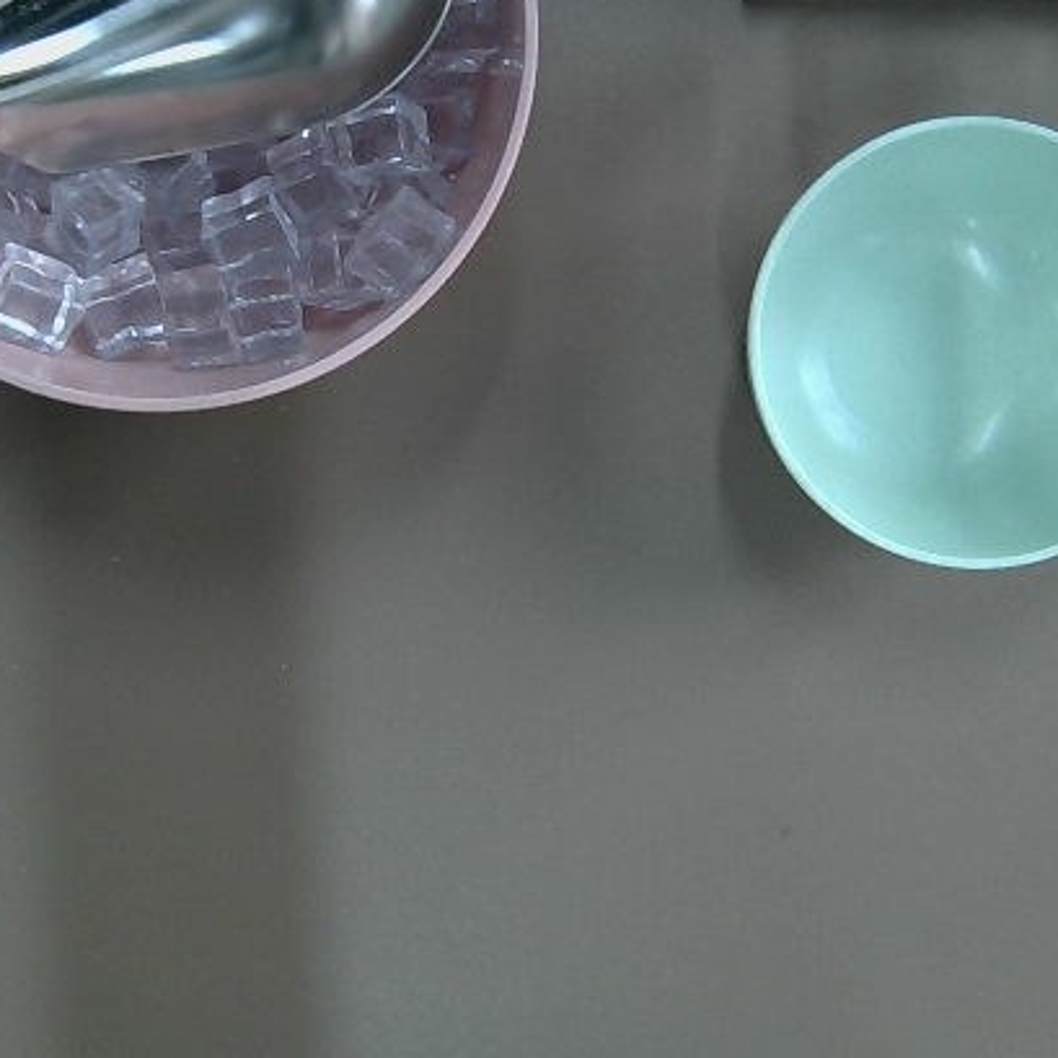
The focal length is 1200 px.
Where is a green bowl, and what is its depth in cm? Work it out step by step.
Pixel: (973, 337)
Edge pixels: (975, 117), (975, 567)
Size in pixels = 567 − 117 = 450 px
Physical size ≈ 13.4 cm
Depth = focal length × physical size ÷ size in pixels = 1200 × 13.4 ÷ 450 = 35.7 cm
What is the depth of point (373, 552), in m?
0.403
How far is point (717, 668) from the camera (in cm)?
40.3
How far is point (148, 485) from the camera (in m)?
0.403
